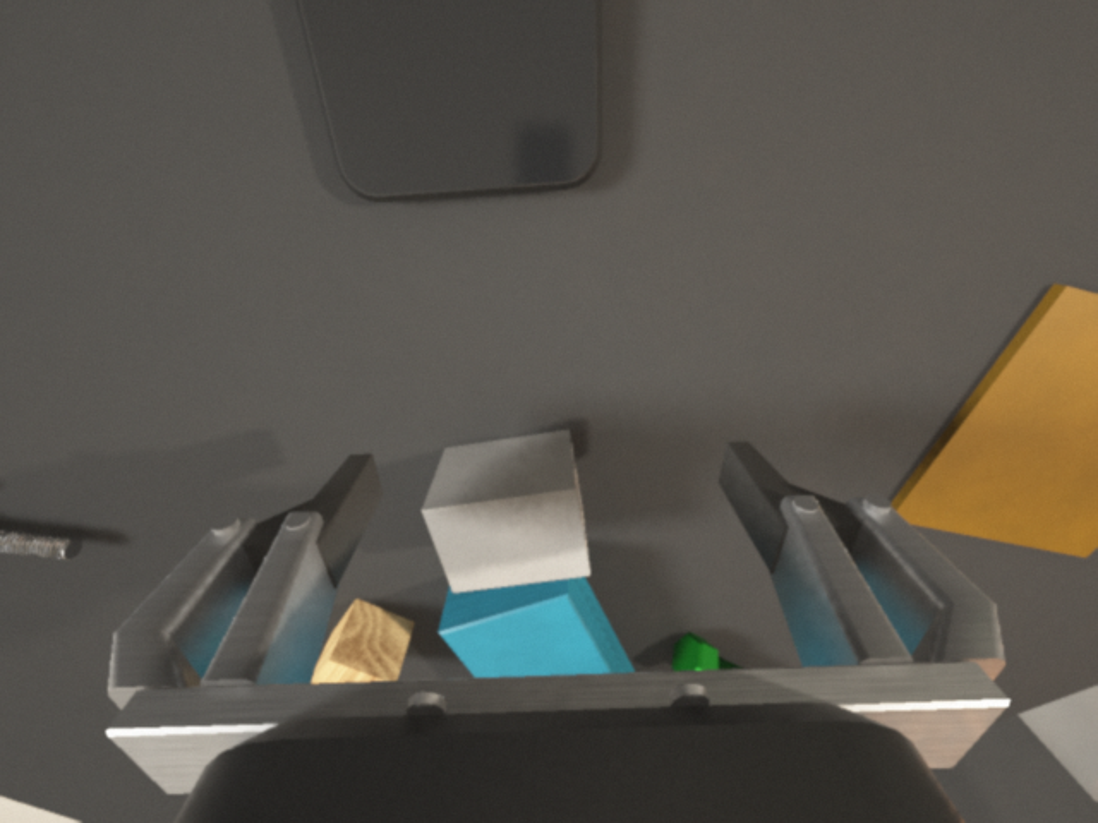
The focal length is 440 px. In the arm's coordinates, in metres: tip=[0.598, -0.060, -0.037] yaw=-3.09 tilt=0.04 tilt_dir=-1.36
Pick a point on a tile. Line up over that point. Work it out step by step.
Tile: pixel (1023, 441)
Going straight down, the gripper lands at: (549, 409)
Error right in the image ≈ 0.169 m
Error up in the image ≈ -0.018 m
Image right, in the arm's axes = (cos(yaw), sin(yaw)) = (cos(-3.09), sin(-3.09)) = (-0.999, -0.052)
Image up, in the arm's axes = (-sin(yaw), cos(yaw)) = (0.052, -0.999)
Move = error right · image right + error up · image up = 0.169 · (-0.999, -0.052) + (-0.018) · (0.052, -0.999) = (-0.170, 0.009) m
Target = tip + move = (0.598, -0.060) + (-0.170, 0.009) = (0.428, -0.051) m
Length of the move = √((-0.170)² + 0.009²) = 0.170 m
Lined up to begin with (within 0.02 m)? 0.170 ≥ 0.02, so no
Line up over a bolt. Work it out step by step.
Bolt: pixel (697, 655)
Going straight down, the gripper lands at: (549, 409)
Error right in the image ≈ 0.063 m
Error up in the image ≈ -0.119 m
Image right, in the arm's axes = (cos(yaw), sin(yaw)) = (cos(-3.09), sin(-3.09)) = (-0.999, -0.052)
Image up, in the arm's axes = (-sin(yaw), cos(yaw)) = (0.052, -0.999)
Move = error right · image right + error up · image up = 0.063 · (-0.999, -0.052) + (-0.119) · (0.052, -0.999) = (-0.069, 0.116) m
Target = tip + move = (0.598, -0.060) + (-0.069, 0.116) = (0.529, 0.056) m
Length of the move = √((-0.069)² + 0.116²) = 0.135 m
Lined up to begin with (within 0.02 m)? 0.135 ≥ 0.02, so no
